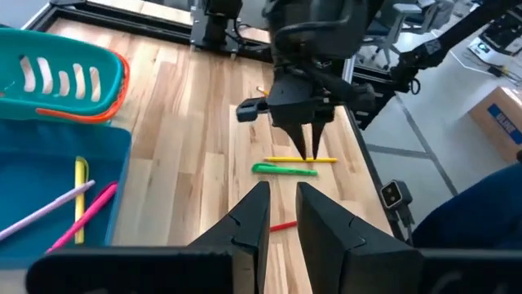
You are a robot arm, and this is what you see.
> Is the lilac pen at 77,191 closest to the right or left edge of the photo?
left
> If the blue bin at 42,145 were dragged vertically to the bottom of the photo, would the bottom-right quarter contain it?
no
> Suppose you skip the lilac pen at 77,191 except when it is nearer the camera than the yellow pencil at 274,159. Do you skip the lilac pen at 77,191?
no
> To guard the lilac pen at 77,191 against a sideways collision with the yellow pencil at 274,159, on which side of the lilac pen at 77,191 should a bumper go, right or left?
right
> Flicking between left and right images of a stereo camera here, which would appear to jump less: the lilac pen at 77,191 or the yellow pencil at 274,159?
the yellow pencil
